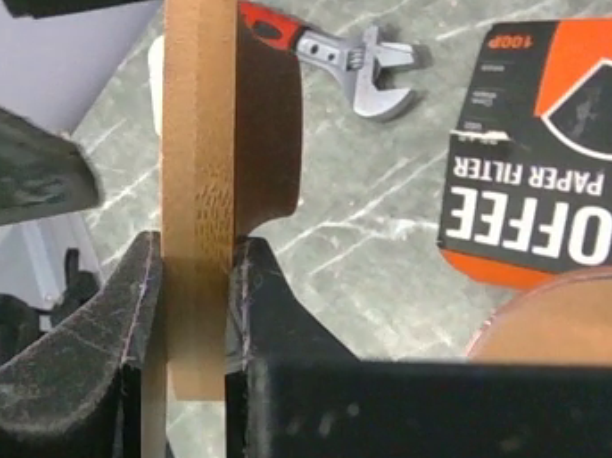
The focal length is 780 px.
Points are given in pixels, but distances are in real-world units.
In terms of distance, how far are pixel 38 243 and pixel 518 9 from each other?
1.802ft

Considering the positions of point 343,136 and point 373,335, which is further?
point 343,136

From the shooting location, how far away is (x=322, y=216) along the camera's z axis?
562 millimetres

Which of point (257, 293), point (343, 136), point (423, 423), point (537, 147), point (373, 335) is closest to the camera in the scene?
point (423, 423)

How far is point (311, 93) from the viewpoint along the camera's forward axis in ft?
1.95

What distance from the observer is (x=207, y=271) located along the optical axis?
4.87 inches

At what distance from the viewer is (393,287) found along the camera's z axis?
510 mm

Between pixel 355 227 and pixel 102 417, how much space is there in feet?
1.56

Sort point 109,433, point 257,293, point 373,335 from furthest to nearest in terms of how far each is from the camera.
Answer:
point 373,335 → point 257,293 → point 109,433

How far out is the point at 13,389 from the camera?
0.246 ft

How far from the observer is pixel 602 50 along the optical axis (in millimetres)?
387

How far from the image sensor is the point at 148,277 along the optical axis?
0.12m

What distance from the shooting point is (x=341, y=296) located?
53.6 cm

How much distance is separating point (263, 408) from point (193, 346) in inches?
3.41

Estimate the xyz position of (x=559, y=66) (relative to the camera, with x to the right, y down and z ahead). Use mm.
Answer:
(128, -83, 400)

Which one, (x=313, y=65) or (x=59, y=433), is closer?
(x=59, y=433)

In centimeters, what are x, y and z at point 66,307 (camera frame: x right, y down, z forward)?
(-22.7, 7.4, 72.5)

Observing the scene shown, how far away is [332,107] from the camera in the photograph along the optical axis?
1.891 feet

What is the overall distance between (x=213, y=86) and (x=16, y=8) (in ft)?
0.48

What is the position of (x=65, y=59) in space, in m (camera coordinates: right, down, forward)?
(-0.253, -0.177, 0.778)

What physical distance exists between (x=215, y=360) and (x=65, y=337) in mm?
38

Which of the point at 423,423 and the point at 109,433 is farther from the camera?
the point at 109,433

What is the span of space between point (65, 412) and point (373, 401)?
1.59 inches
